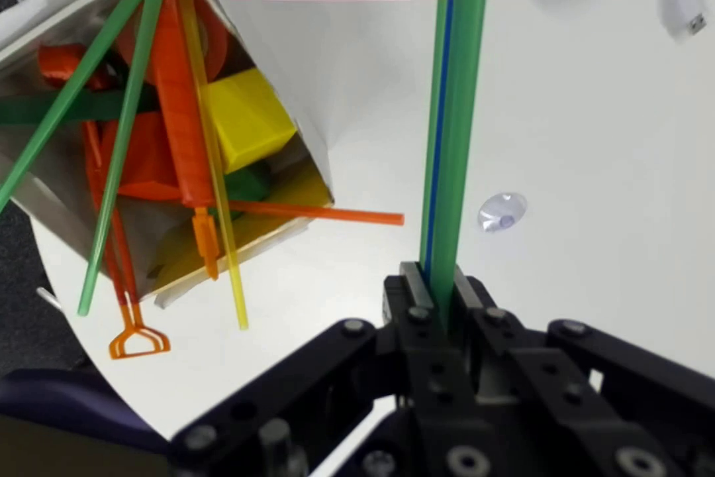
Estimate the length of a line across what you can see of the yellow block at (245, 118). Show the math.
Physical size ≈ 4.6 cm
Edges: (216, 129), (281, 105)
Apparent size = √((281 - 216)² + (129 - 105)²) = 69 px
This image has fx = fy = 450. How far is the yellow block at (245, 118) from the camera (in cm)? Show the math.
Depth = focal length × physical size / apparent size = 450 × 4.6 / 69 = 30.0 cm
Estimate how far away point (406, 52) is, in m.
0.355
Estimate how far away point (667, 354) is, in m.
0.586
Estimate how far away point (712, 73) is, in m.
0.382
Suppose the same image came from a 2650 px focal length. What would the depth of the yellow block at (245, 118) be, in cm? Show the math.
Depth = focal length × physical size / apparent size = 2650 × 4.6 / 69 = 176.7 cm
